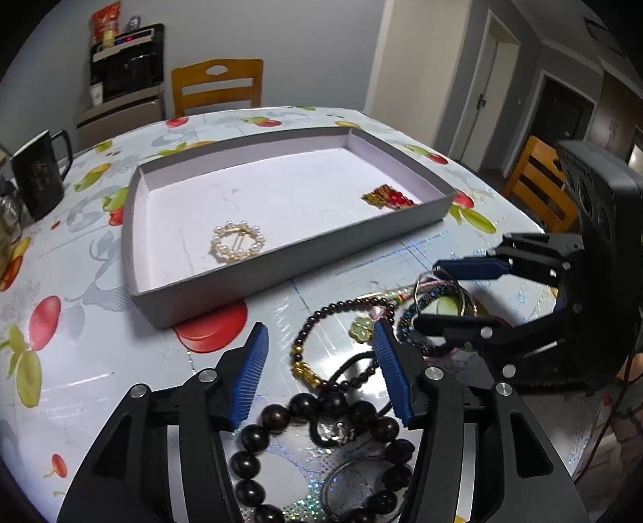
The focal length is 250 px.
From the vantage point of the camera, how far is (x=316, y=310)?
157 mm

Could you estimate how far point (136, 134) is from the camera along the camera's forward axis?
1.221ft

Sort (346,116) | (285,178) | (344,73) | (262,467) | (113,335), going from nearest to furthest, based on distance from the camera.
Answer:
1. (262,467)
2. (113,335)
3. (285,178)
4. (346,116)
5. (344,73)

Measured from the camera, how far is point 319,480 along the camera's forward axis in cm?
8.6

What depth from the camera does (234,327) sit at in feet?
0.46

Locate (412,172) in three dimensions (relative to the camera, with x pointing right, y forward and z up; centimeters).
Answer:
(11.0, 27.3, 10.7)

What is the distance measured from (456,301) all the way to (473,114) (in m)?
3.45

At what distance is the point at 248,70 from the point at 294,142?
941mm

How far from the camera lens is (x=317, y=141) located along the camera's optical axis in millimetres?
317

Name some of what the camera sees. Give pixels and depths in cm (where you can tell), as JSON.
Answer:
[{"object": "large dark wooden bead bracelet", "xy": [321, 435]}, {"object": "garnet bead bracelet", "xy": [318, 342]}, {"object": "grey tray", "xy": [281, 256], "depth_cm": 14.4}, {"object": "black mug", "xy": [39, 176]}, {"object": "pearl ring brooch", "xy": [238, 242]}]

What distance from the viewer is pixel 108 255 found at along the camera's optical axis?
162mm

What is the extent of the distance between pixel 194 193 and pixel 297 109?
433mm

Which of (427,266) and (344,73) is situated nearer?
(427,266)

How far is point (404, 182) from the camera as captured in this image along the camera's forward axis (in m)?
0.29

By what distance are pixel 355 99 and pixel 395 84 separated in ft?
1.45

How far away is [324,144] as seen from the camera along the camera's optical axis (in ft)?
1.07

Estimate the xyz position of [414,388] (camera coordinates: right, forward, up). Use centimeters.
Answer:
(3.1, 7.1, -4.2)

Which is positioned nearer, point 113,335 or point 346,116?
point 113,335
